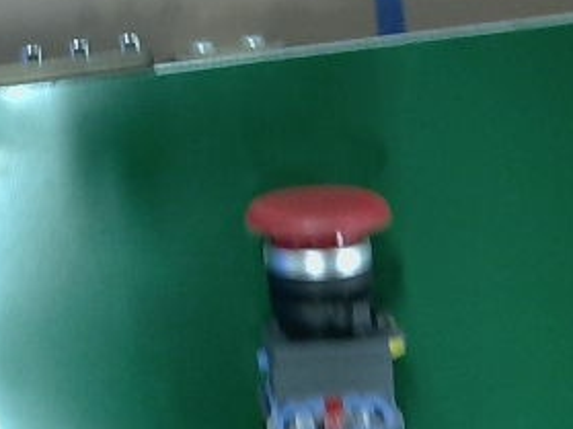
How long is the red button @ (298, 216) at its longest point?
0.041m
